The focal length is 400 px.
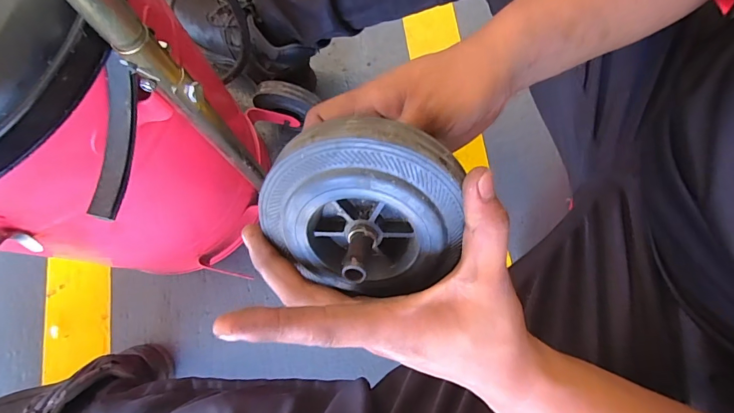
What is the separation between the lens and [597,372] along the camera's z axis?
254mm

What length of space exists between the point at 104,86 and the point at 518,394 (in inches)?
13.20

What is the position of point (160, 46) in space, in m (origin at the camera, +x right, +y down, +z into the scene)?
(-0.146, -0.113, 0.284)

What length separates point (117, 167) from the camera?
0.951 feet

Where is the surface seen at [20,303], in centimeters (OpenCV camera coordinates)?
(-55.5, 15.5, 64.3)

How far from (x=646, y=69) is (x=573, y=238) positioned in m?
0.177

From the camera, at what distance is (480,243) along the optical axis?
0.646 feet

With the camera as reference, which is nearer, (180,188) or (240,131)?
(180,188)

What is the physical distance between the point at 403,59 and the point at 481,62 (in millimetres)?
545

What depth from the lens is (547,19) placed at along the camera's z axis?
0.878 ft

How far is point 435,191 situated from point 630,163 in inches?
11.32

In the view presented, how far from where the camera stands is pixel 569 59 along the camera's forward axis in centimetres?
29.8

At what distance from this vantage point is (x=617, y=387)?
24.9 centimetres

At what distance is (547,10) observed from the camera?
268 mm

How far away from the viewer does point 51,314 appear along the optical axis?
636 mm

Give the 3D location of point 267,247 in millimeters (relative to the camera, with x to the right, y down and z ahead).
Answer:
(-59, 24, 238)

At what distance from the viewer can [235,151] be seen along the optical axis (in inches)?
17.10

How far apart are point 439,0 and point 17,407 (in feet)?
2.543

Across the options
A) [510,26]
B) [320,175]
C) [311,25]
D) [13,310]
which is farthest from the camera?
[13,310]

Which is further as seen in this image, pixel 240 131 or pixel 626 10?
pixel 240 131

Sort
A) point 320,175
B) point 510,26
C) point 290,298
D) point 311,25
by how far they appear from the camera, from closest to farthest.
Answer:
point 320,175 → point 290,298 → point 510,26 → point 311,25

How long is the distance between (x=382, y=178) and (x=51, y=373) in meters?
0.690

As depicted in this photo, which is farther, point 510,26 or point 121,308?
point 121,308
